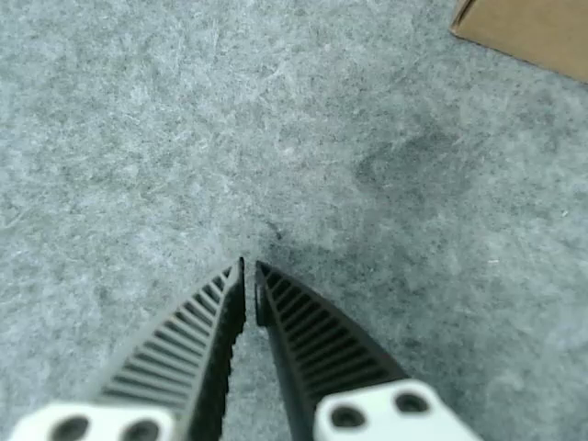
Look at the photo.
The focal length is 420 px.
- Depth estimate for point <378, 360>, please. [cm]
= 8.9
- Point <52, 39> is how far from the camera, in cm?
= 17.6
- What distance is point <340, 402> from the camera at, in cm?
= 7.5
